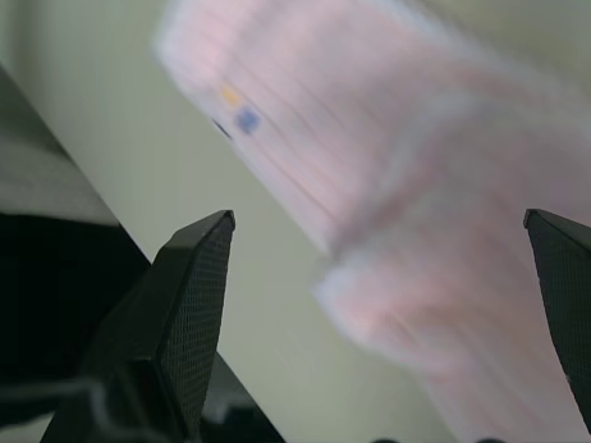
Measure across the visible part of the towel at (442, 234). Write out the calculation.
Real span ≈ 14.5 cm
Opposite edges: (374, 352), (538, 73)
Span in the image = √((538 − 374)² + (352 − 73)²) = 324 px
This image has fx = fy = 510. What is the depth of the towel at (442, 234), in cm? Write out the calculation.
Distance = focal length × real span / span in the image = 510 × 14.5 / 324 = 22.8 cm
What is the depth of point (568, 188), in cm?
19.3
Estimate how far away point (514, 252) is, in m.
0.20
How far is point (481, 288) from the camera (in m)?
0.21
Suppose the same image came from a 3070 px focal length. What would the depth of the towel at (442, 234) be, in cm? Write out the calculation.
Distance = focal length × real span / span in the image = 3070 × 14.5 / 324 = 137.4 cm
